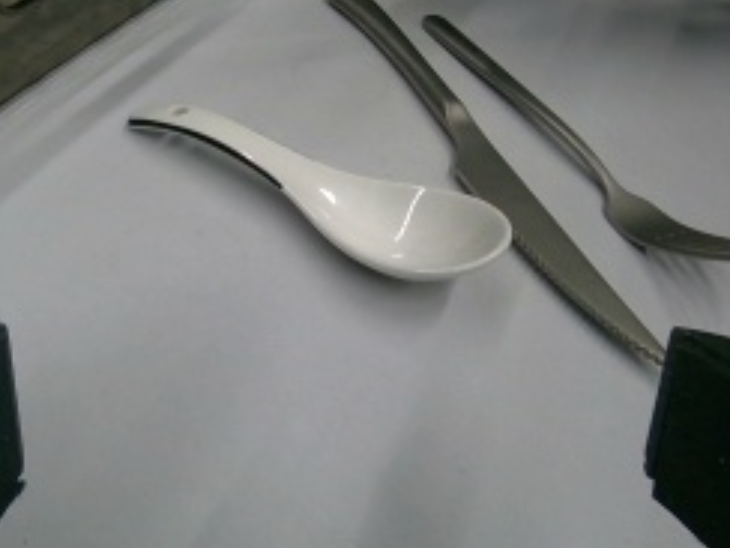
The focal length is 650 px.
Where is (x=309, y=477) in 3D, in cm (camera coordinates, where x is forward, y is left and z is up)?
(15.1, 1.3, -4.8)

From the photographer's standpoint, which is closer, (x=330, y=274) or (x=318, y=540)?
(x=318, y=540)

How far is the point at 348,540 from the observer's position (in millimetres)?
143

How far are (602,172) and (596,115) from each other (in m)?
0.05

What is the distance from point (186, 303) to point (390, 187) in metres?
0.07

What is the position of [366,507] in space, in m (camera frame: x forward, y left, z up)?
(0.149, 0.000, -0.054)

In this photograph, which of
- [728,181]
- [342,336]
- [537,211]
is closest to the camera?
[342,336]

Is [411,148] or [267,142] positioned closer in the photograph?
[267,142]

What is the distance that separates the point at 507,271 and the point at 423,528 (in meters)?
0.09

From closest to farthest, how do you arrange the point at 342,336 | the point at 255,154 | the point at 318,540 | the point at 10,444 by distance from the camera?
1. the point at 10,444
2. the point at 318,540
3. the point at 342,336
4. the point at 255,154

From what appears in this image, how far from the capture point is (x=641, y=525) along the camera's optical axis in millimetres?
162

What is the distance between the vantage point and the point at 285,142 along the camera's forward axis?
236 millimetres

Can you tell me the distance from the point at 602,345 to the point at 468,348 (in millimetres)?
41

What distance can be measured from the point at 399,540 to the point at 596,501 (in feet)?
0.17

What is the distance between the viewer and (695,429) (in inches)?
3.18

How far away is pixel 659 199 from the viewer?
0.26m

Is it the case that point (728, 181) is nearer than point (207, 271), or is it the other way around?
point (207, 271)

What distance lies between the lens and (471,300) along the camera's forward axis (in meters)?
0.20

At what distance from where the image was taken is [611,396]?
0.19 m

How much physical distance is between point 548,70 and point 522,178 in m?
0.09

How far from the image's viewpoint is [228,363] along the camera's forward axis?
16.8cm

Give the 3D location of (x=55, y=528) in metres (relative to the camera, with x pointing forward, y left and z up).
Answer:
(0.130, 0.067, -0.055)

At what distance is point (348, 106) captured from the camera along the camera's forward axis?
0.849 feet
